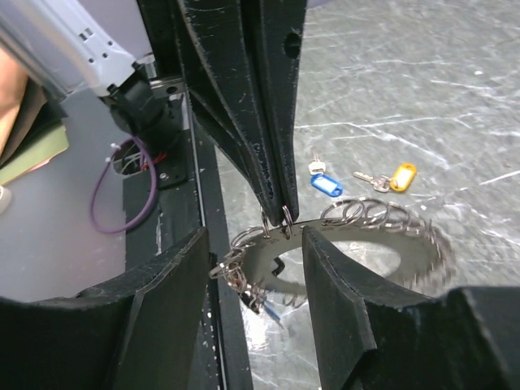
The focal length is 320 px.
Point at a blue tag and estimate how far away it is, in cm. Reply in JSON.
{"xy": [320, 182], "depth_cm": 45.2}
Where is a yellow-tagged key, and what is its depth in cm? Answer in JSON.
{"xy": [403, 176], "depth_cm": 42.5}
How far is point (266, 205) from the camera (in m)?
0.152
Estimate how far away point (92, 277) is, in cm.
45.9
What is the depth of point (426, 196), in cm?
40.8
